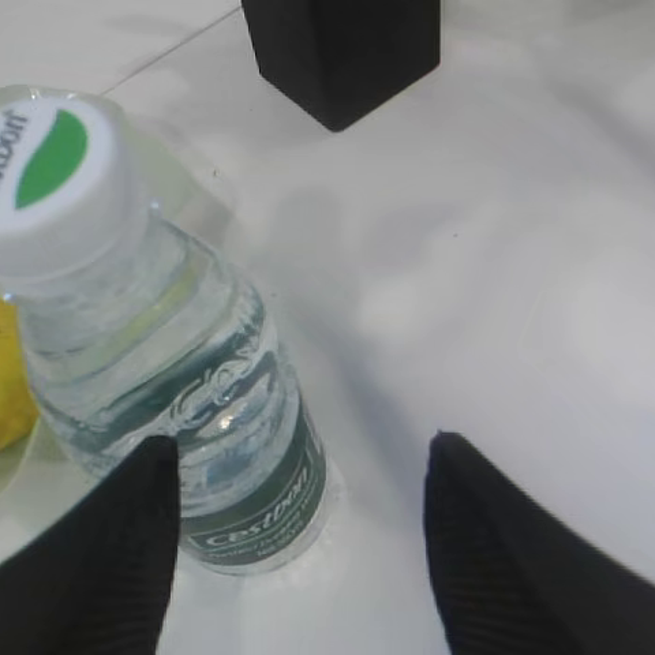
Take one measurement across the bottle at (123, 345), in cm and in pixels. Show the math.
Real size ≈ 5.3 cm
Edges: (34, 394), (246, 280)
Size in the image = √((246 − 34)² + (394 − 280)²) = 241 px
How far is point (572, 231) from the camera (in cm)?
29.4
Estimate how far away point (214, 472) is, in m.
0.156
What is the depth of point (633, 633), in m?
0.063
